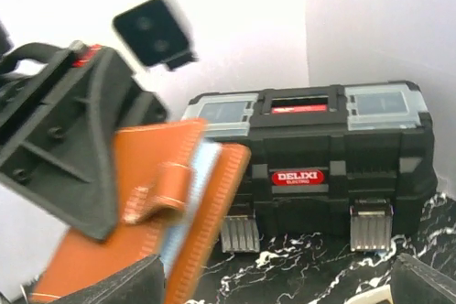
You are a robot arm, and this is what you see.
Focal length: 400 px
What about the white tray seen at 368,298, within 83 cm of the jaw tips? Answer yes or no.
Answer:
Yes
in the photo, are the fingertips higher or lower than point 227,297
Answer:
Higher
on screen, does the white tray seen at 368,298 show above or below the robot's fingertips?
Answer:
Below
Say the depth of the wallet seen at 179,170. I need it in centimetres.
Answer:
16.7 cm
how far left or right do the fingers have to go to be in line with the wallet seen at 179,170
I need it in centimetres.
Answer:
4.0 cm left
